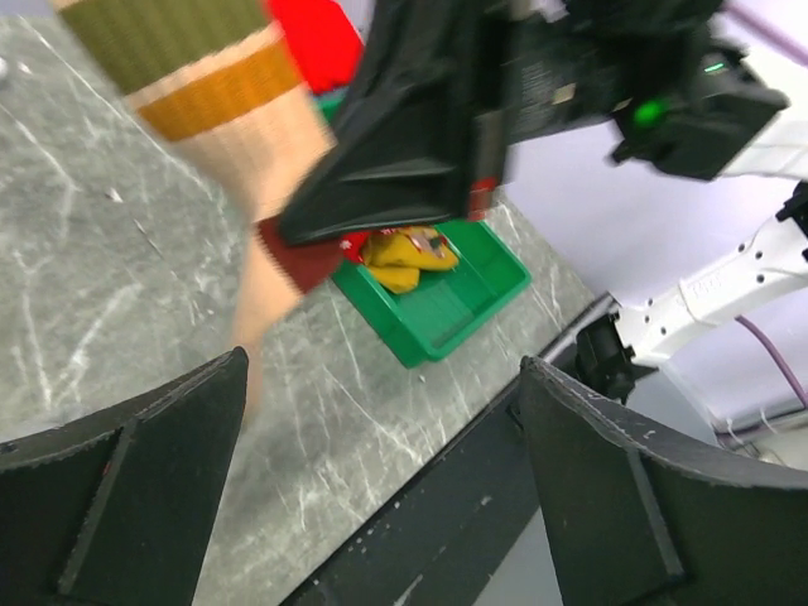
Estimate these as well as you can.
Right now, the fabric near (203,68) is 11 centimeters from the gripper tips.
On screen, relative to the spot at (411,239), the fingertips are lower.
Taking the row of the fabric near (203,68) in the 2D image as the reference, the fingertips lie below it.
